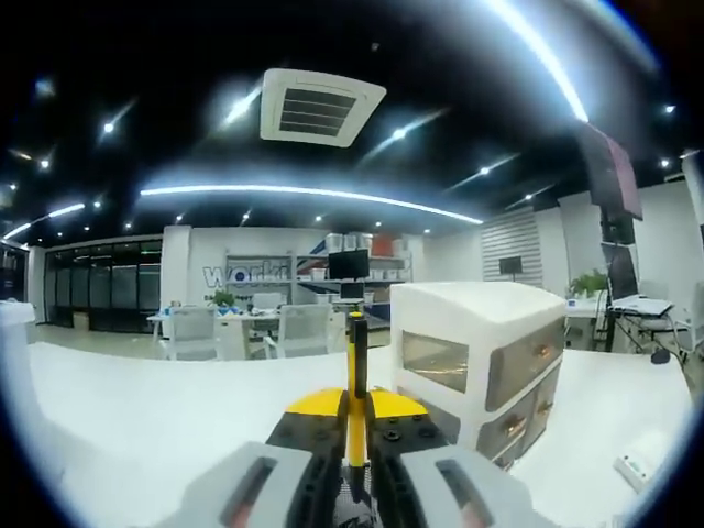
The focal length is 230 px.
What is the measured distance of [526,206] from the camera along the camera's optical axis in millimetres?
3779

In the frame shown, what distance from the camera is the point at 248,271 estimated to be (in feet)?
15.00

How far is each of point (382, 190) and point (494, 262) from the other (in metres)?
2.94

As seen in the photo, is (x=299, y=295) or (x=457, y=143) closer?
(x=457, y=143)

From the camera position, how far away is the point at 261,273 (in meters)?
4.66

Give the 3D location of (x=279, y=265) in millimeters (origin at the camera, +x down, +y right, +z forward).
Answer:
(-286, -1673, 4842)

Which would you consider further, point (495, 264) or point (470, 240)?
point (470, 240)

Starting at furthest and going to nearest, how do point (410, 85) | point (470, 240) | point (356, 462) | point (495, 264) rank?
1. point (470, 240)
2. point (495, 264)
3. point (410, 85)
4. point (356, 462)

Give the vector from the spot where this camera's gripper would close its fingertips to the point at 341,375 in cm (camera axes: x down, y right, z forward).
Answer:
(23.6, -4.4, 52.2)

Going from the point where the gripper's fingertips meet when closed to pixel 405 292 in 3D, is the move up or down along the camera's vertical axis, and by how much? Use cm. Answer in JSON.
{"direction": "up", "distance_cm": 3.6}

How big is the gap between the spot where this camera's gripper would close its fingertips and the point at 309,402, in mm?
37

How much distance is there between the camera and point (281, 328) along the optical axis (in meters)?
1.62

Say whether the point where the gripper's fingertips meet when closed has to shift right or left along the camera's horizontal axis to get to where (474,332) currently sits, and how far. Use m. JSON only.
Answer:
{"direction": "right", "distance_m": 0.091}

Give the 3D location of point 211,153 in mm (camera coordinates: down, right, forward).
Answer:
(-1581, -1834, 2189)

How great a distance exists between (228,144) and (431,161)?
104.86 inches

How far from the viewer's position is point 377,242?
569.0 cm

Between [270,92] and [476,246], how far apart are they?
509.5 cm

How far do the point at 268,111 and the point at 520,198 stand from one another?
15.039ft

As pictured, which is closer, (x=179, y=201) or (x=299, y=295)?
(x=179, y=201)

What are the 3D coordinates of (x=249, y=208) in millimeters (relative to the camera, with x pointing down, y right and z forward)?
(-1388, -2130, 4085)

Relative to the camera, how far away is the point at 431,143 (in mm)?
2415

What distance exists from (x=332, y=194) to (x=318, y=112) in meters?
1.93

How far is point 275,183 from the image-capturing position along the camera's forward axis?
3.25m

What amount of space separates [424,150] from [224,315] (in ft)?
10.28

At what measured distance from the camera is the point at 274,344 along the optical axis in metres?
1.71

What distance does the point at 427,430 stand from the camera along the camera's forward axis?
0.213 ft

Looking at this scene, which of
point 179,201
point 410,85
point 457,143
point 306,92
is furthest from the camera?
point 179,201
